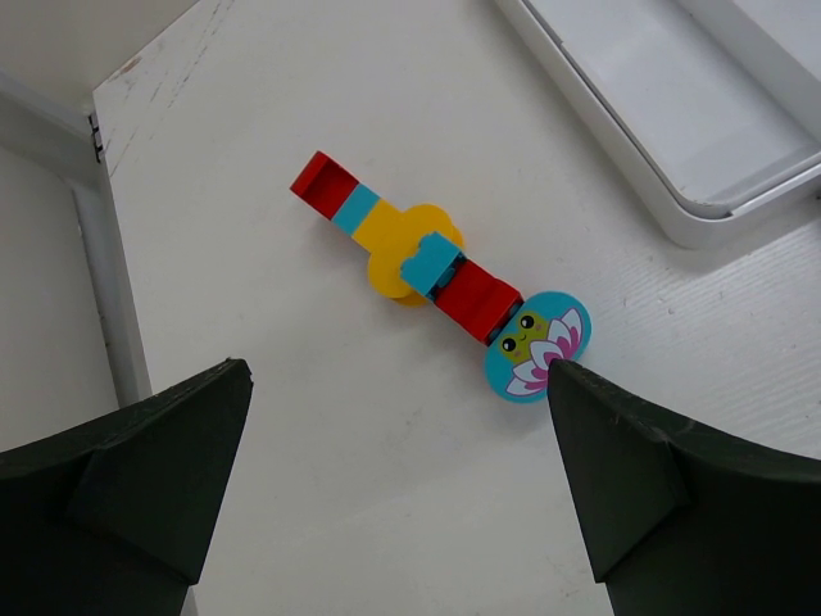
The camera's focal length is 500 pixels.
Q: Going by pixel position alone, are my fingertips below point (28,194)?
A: yes
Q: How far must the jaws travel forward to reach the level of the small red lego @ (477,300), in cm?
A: 9.0 centimeters
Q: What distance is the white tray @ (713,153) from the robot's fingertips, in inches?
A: 9.5 inches
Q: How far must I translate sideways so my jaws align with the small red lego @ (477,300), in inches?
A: right by 1.6 inches
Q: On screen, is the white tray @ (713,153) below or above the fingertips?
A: above
